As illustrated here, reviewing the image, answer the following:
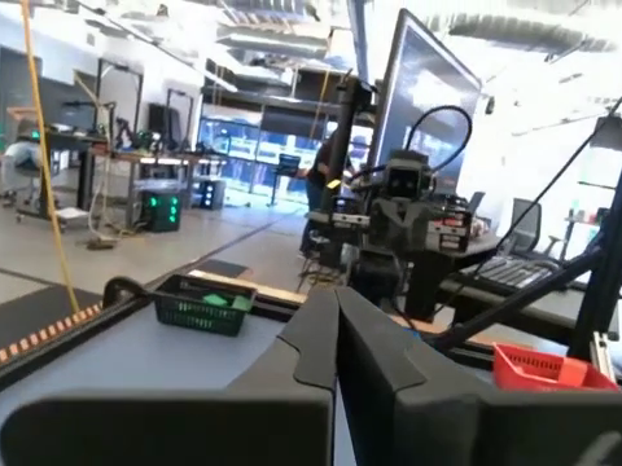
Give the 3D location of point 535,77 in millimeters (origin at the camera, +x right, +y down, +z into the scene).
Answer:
(2395, -1669, 4575)

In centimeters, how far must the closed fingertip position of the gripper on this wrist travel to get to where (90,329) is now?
55.4

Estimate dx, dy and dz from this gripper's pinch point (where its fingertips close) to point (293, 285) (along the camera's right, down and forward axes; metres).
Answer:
(-0.169, 0.454, 3.684)

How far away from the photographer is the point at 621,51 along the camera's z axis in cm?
411.8

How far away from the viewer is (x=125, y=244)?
162.61 inches

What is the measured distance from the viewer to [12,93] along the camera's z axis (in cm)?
537.6

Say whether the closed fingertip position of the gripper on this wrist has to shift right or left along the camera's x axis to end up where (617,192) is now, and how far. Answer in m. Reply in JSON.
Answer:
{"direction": "right", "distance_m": 0.466}

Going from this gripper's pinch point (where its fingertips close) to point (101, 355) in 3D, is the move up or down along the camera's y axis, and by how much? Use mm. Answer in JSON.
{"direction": "down", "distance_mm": 138}

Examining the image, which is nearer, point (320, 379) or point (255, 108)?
point (320, 379)

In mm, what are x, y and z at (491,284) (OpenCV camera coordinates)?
(408, 116, 967)

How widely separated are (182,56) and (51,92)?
5.939 feet

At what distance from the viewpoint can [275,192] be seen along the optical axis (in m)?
5.85

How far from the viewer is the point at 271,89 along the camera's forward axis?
5691mm

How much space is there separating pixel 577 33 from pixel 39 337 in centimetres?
506.4

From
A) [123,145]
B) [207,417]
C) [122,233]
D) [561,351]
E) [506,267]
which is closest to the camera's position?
[207,417]

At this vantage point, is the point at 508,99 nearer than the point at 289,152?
Yes

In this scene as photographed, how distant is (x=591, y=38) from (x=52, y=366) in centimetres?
510.7

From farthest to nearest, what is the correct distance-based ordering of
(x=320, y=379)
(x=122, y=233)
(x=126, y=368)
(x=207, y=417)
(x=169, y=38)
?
(x=169, y=38) → (x=122, y=233) → (x=126, y=368) → (x=320, y=379) → (x=207, y=417)

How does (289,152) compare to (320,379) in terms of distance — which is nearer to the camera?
(320,379)

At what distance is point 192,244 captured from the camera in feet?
15.08

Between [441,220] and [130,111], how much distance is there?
5628mm

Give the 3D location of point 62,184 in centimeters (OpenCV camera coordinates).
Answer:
(-302.9, -59.3, 496.0)

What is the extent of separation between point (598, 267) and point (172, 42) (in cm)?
574.5

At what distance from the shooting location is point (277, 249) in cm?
504.1

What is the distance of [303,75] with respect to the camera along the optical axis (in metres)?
5.61

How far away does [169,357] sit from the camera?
550 millimetres

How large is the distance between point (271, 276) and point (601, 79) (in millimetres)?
3911
